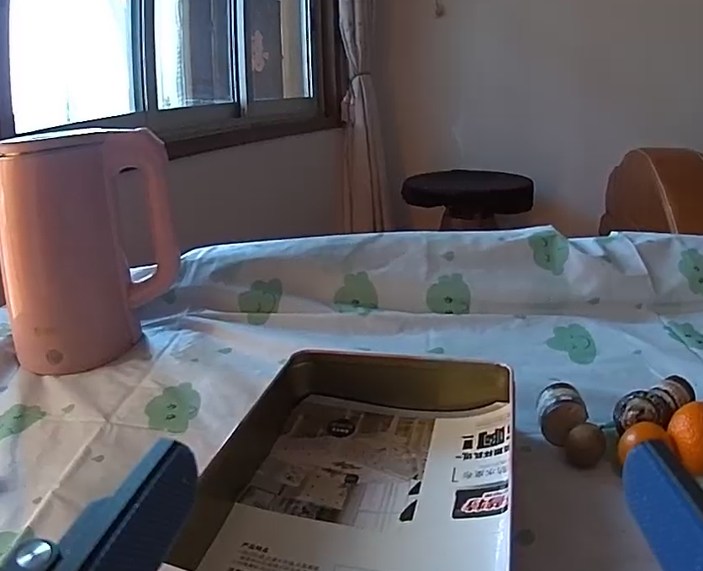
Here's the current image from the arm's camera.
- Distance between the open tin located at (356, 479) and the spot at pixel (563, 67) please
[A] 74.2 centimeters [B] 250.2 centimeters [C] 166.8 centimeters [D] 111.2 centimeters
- B
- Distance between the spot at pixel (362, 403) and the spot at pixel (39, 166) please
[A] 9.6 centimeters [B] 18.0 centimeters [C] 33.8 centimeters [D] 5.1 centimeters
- C
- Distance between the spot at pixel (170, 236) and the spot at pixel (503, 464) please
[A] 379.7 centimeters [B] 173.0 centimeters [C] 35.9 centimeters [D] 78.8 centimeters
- C
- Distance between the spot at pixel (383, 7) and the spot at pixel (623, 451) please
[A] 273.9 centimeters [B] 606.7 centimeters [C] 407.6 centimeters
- A
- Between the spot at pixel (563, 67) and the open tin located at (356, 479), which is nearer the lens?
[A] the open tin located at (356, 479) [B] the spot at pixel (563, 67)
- A
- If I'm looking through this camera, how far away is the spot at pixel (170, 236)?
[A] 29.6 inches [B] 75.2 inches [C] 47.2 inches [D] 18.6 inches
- D
